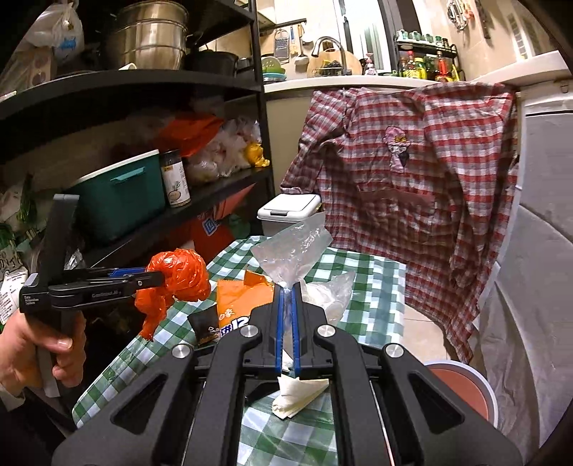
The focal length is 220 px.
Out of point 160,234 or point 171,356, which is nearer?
point 171,356

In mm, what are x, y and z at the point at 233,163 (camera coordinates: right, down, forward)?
(-215, -290, 840)

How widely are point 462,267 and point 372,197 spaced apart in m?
0.402

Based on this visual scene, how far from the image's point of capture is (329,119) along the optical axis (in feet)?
2.343

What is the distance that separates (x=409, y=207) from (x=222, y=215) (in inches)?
24.76

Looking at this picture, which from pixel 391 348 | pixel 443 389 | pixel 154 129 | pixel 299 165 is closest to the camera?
pixel 443 389

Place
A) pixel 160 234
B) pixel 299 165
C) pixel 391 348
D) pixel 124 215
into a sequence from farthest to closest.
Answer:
pixel 299 165
pixel 160 234
pixel 124 215
pixel 391 348

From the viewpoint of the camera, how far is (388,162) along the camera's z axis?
0.659 m

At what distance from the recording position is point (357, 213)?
0.850 metres

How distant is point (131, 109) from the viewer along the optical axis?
18.25 inches

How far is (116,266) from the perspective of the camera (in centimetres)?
34.9

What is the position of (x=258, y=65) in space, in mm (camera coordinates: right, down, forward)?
(-119, -705, 706)

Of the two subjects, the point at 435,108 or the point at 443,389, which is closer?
the point at 443,389

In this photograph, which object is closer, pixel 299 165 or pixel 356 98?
pixel 356 98

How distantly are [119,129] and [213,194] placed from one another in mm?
401

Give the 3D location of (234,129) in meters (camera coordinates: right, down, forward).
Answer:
(-0.227, -0.460, 0.866)

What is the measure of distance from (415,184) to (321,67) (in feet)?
2.875

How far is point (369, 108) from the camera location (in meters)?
0.628

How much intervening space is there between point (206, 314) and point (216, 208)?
0.397m

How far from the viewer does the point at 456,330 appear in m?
0.476

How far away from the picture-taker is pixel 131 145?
20.01 inches

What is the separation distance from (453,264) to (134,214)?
0.828m

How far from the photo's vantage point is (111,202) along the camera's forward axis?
353mm
